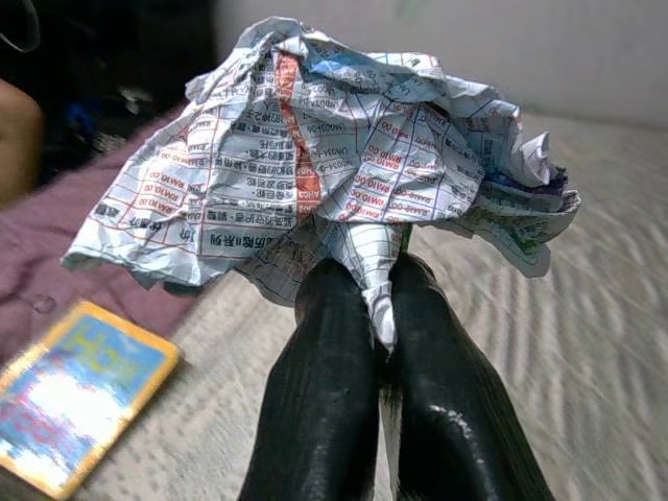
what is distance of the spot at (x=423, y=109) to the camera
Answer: about 4.0 inches
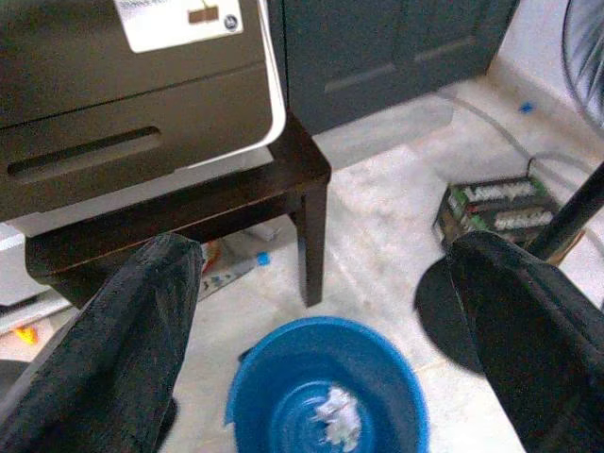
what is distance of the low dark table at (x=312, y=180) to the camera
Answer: about 19.8 inches
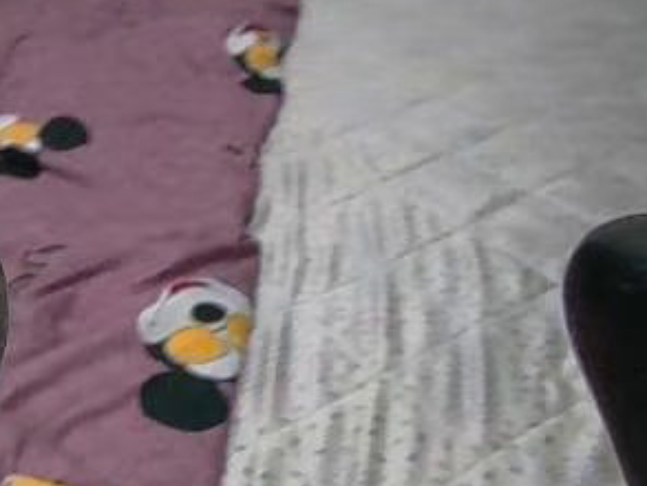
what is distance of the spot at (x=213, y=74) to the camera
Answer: about 36.5 inches
